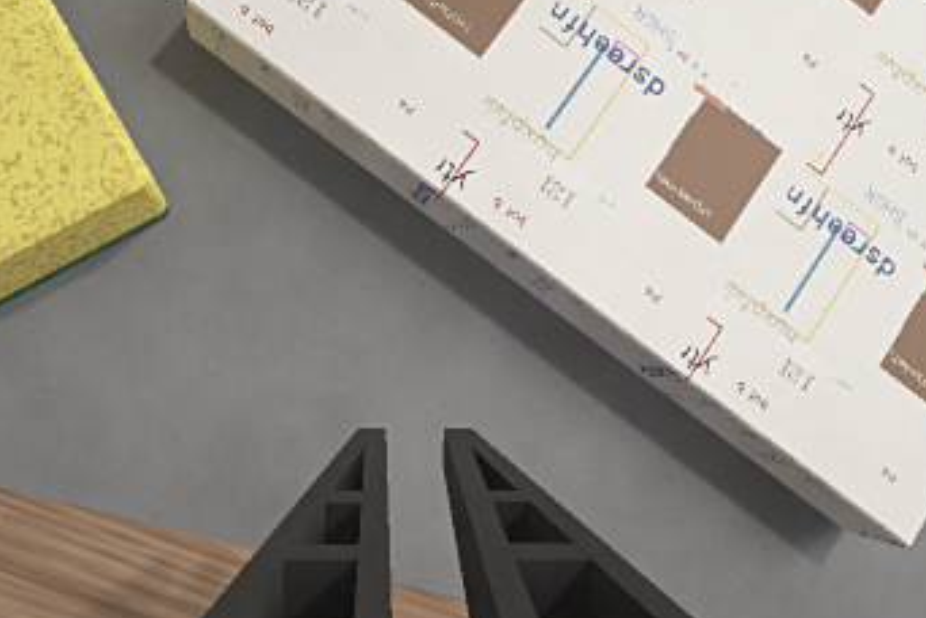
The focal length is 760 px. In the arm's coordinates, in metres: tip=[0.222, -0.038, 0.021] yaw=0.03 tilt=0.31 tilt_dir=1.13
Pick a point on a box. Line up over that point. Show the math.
Box: pixel (699, 88)
Where the gripper would land: (354, 415)
Offset right in the picture ≈ 0.088 m
Offset up in the picture ≈ 0.083 m
Picture right, in the arm's axes = (cos(yaw), sin(yaw)) = (cos(0.03), sin(0.03)) = (1.000, 0.030)
Picture up, in the arm's axes = (-sin(yaw), cos(yaw)) = (-0.030, 1.000)
Move = offset right × picture right + offset up × picture up = 0.088 × (1.000, 0.030) + 0.083 × (-0.030, 1.000) = (0.086, 0.086) m
New position = tip + move = (0.222, -0.038) + (0.086, 0.086) = (0.308, 0.048) m
Length of the move = √(0.086² + 0.086²) = 0.122 m
Lined up before moving (within 0.02 m)? 0.122 ≥ 0.02, so no
